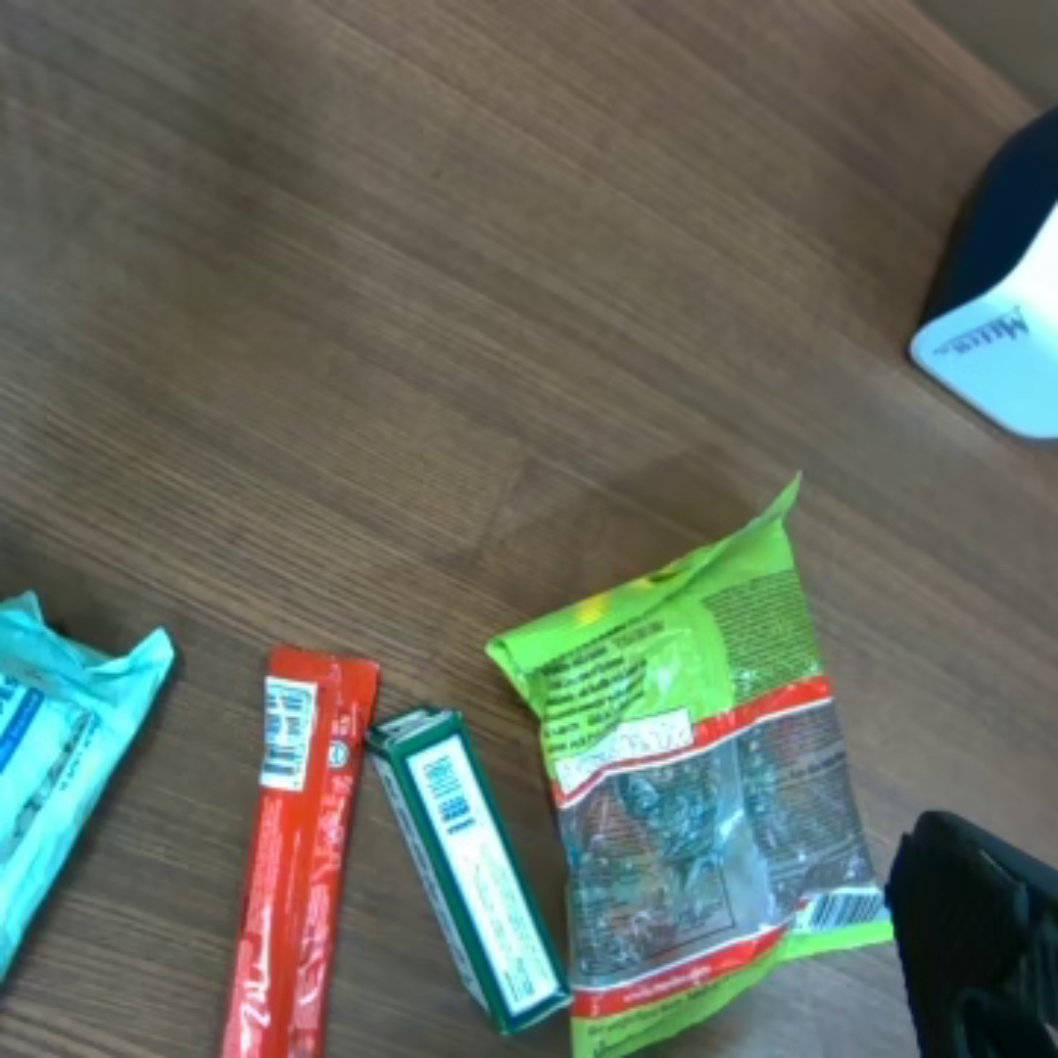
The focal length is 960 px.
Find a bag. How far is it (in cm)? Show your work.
Pixel: (668, 677)
Endpoints: (646, 578), (734, 995)
Span in pixels = sqrt((734 - 646)^2 + (995 - 578)^2) = 426 px
Actual span: about 14.1 cm
Distance from the camera = focal length * actual span / span in pixels = 960 * 14.1 / 426 = 31.8 cm
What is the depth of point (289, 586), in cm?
30.4
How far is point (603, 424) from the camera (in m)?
0.349
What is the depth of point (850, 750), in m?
0.372
